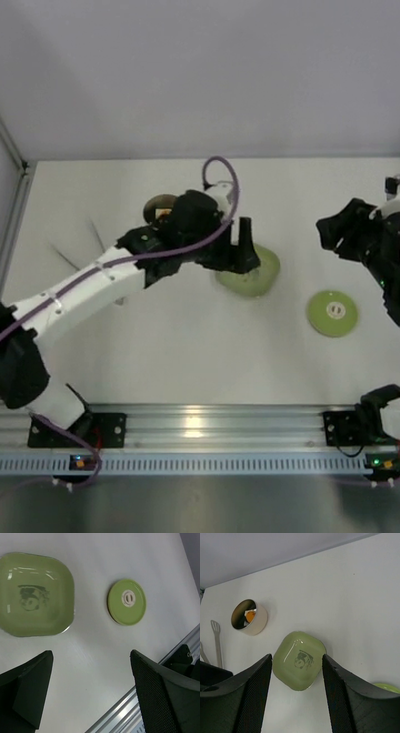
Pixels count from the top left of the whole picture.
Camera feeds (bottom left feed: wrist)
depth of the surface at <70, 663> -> Roughly 13.7 in from the viewpoint.
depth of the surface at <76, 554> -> Roughly 13.7 in from the viewpoint.
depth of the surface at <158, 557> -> Roughly 18.5 in from the viewpoint.
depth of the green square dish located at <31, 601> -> Roughly 11.9 in from the viewpoint.
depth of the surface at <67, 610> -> Roughly 12.7 in from the viewpoint.
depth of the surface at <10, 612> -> Roughly 11.1 in from the viewpoint.
